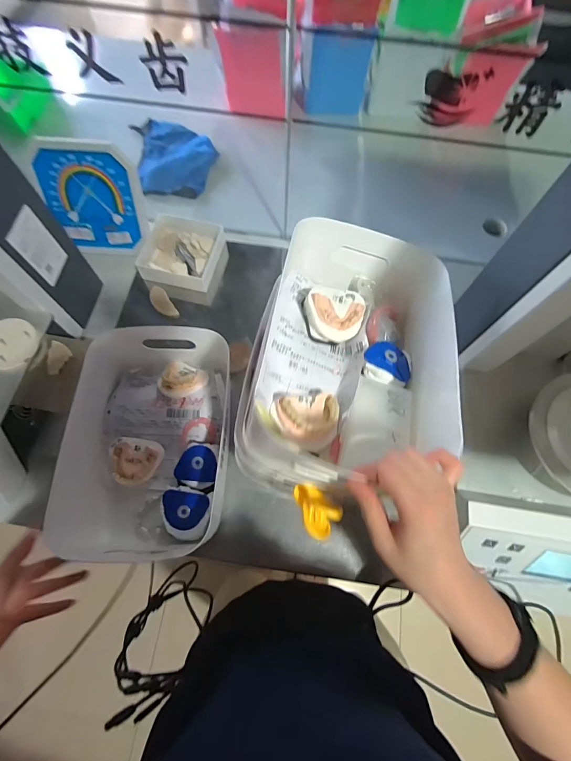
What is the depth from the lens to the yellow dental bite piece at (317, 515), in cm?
36.4
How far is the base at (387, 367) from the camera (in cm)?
46.2
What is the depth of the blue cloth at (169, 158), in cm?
79.5
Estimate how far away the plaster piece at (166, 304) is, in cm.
67.1
